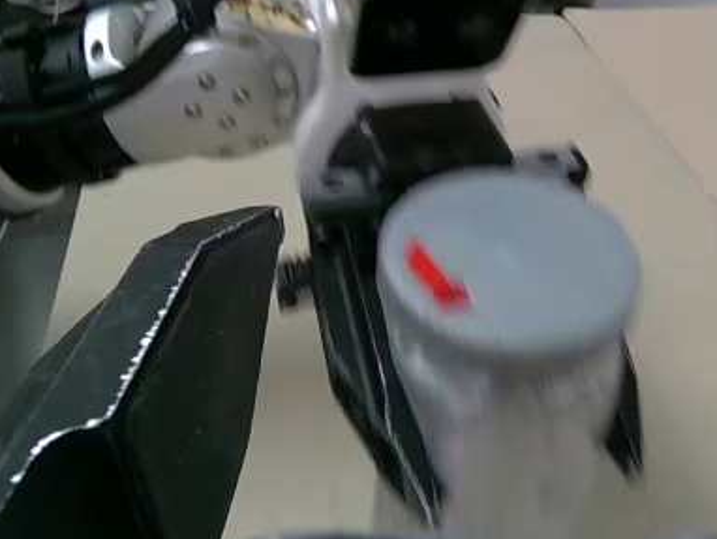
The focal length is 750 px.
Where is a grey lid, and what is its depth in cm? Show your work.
Position in the image: (545, 265)
Edge pixels: (380, 259), (636, 277)
Apparent size = sqrt((636 - 380)^2 + (277 - 259)^2) = 257 px
Actual size: about 4.4 cm
Distance = focal length * actual size / apparent size = 750 * 4.4 / 257 = 12.8 cm
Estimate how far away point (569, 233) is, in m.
0.135
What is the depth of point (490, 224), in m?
0.137
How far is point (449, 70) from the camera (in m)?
0.189
